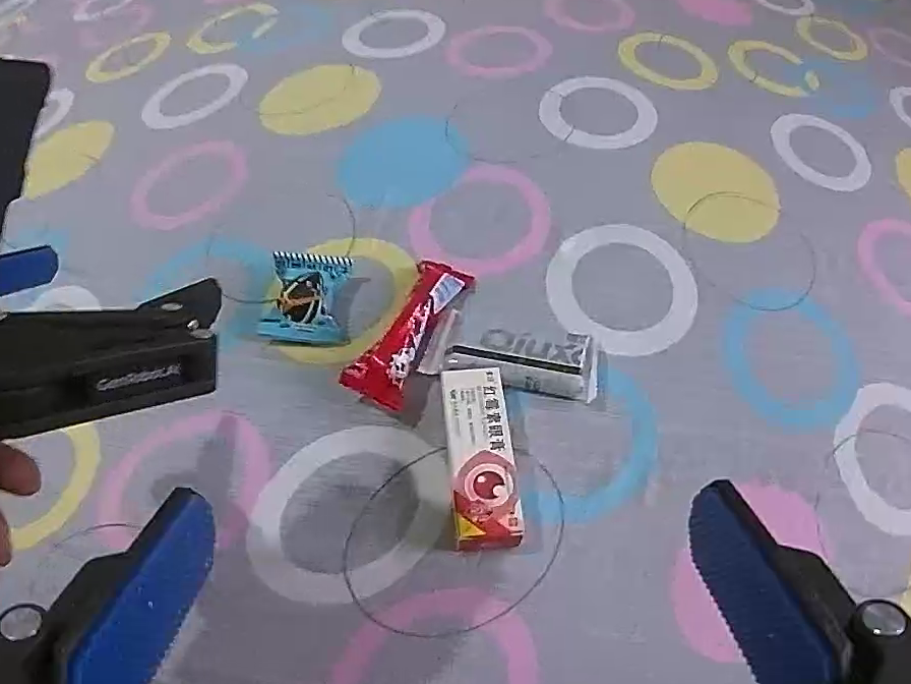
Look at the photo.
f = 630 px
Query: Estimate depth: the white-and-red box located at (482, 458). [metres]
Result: Approx. 0.318 metres.
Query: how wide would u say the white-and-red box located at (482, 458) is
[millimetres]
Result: Approx. 35 millimetres.
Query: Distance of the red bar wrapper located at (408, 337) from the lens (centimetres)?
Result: Approx. 36.2 centimetres.
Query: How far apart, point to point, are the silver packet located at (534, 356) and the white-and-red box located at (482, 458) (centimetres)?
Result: Approx. 7.7 centimetres.
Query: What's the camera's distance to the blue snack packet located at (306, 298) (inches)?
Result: Approx. 14.9 inches.
